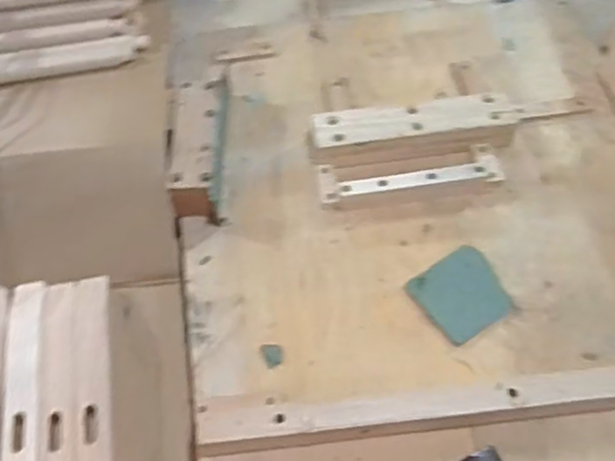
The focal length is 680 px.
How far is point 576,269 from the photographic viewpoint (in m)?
0.77

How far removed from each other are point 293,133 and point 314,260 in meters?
0.19

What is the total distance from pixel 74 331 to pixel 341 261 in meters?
0.30

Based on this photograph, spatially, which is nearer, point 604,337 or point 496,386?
point 496,386

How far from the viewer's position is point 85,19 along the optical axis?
35.01 inches

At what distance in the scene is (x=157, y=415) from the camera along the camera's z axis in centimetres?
70.4

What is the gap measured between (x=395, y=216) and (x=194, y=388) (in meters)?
0.30

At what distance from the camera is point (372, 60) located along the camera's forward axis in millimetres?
939

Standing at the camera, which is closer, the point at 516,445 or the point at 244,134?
the point at 516,445

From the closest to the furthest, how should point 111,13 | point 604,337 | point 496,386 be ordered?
1. point 496,386
2. point 604,337
3. point 111,13

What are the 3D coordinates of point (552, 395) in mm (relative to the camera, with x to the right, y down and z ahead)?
(237, 159, 654)

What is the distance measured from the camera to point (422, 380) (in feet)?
2.28

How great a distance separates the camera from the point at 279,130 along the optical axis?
0.88m

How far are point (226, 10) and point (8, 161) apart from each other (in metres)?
0.44

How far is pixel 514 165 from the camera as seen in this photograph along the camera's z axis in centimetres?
85.3

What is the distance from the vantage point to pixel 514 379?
2.148 ft

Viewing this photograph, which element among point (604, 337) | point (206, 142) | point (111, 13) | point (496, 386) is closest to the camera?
point (496, 386)

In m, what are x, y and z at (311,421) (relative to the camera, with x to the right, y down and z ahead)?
(0.004, 0.181, 0.643)

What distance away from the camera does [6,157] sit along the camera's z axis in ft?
2.46

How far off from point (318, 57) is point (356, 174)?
0.22 metres

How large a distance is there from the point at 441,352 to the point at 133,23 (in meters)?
0.59

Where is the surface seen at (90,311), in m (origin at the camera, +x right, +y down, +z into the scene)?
(-0.234, 0.087, 0.732)

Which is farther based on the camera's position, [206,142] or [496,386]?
[206,142]
